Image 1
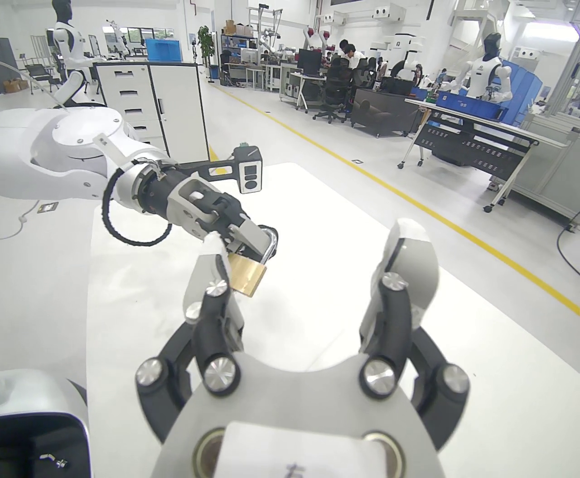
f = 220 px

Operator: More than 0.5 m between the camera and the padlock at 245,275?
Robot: No
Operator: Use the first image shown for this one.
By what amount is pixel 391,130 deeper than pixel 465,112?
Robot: Approx. 2.17 m
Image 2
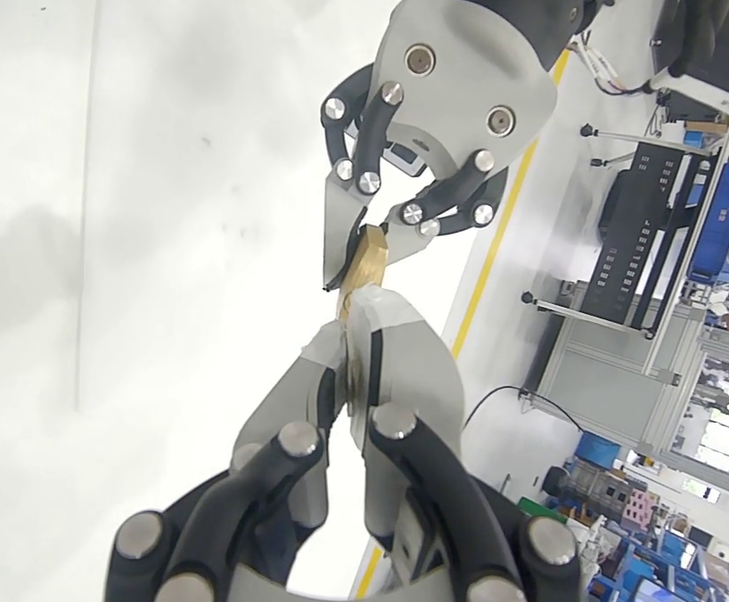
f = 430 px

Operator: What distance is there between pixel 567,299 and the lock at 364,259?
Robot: Approx. 3.53 m
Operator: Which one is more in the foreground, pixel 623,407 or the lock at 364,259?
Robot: The lock at 364,259
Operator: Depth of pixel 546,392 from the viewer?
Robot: Approx. 3.19 m
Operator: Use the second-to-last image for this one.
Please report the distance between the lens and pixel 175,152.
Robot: Approx. 2.33 m
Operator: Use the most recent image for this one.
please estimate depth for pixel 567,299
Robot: Approx. 3.34 m
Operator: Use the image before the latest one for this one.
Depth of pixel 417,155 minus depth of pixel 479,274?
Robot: Approx. 1.95 m
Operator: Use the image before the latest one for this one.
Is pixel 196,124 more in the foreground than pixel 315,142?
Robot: Yes
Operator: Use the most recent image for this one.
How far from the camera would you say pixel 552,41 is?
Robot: Approx. 0.18 m
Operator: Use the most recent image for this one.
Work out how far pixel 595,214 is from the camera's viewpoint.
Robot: Approx. 3.55 m
